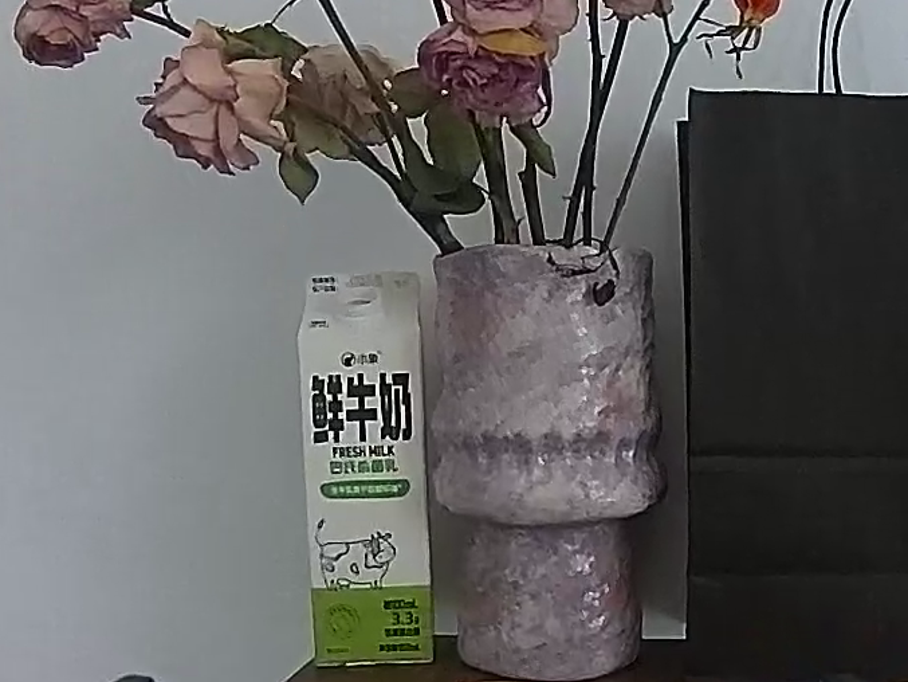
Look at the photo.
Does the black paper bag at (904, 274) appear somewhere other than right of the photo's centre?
no
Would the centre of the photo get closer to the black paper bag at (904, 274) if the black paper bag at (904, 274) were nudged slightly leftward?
yes
